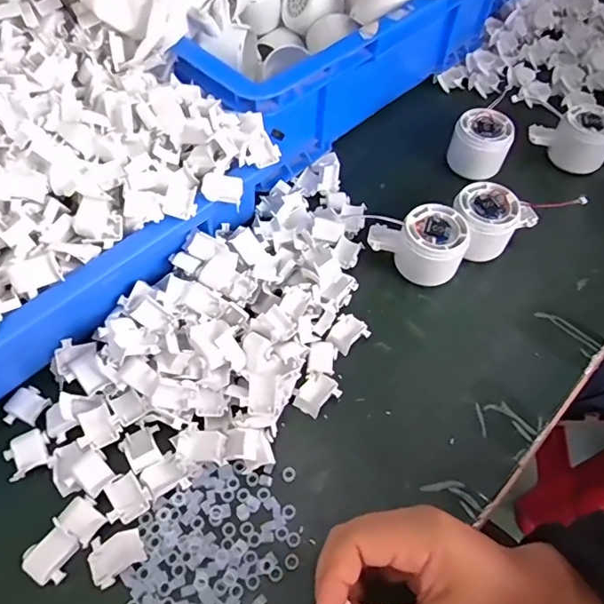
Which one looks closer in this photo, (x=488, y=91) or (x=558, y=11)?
(x=488, y=91)

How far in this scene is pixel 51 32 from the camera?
0.41m

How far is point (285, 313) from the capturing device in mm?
399

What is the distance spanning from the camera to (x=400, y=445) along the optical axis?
1.235ft

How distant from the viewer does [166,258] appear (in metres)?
0.41

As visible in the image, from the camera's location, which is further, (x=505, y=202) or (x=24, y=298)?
(x=505, y=202)

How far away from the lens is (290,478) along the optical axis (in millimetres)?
359

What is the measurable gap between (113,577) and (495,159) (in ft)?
1.61

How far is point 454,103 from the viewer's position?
0.62 m

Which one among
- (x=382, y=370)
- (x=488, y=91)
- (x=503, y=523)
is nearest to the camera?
(x=382, y=370)

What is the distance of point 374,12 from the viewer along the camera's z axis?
0.51m

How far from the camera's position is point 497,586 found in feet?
0.83

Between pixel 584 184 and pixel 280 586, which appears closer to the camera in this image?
pixel 280 586

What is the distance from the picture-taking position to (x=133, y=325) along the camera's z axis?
37.7 cm

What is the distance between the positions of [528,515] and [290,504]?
0.87 metres

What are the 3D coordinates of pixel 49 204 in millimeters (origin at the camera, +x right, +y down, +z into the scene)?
(-186, -72, 371)

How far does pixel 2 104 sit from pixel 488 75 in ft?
1.78

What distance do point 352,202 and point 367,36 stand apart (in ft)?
0.49

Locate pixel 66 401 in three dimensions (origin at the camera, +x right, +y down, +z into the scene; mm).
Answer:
(-170, 71, 363)

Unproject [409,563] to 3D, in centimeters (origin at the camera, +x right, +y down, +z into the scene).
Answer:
(5.4, 13.0, 25.1)

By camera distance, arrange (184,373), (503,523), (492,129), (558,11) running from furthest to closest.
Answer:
(503,523), (558,11), (492,129), (184,373)

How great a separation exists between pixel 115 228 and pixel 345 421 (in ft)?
0.74

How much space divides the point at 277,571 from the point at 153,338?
180 mm
